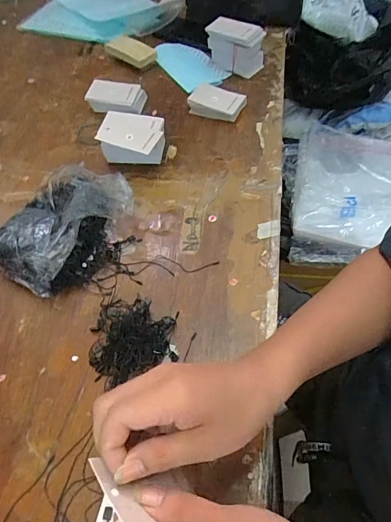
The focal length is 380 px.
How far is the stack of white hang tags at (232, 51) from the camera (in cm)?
67.6
